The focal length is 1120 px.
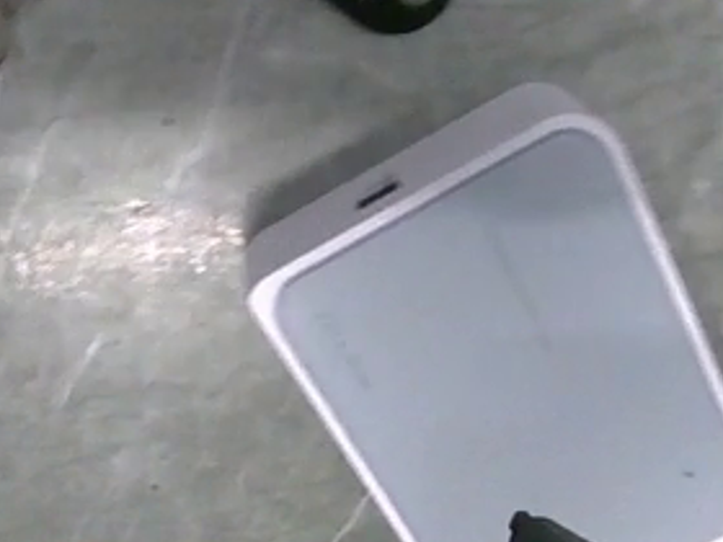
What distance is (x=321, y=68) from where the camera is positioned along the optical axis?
20.9cm

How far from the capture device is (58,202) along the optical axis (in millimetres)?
212

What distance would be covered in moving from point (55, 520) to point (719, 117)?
0.525ft

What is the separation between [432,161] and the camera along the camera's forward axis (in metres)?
0.206

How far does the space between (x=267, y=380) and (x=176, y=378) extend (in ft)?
0.062

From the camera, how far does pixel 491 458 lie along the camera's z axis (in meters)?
0.221

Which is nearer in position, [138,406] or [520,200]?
[520,200]

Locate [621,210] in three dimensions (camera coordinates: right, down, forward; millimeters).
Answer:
(45, -10, 204)

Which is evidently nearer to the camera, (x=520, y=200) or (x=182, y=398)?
(x=520, y=200)

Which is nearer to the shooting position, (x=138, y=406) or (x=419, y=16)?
(x=419, y=16)

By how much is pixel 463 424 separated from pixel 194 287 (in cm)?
5.9

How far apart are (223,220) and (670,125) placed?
0.285ft

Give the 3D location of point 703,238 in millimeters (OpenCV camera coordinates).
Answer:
(68, -6, 234)

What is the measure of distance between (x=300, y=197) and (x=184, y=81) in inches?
1.23

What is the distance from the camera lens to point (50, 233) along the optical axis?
0.702ft

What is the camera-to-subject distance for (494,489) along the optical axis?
0.223 metres

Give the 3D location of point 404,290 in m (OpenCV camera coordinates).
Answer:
(0.007, 0.004, 0.204)

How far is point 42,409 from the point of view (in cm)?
22.8

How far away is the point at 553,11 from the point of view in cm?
21.2

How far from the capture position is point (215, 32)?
0.204 m

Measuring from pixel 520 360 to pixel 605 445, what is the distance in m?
0.027
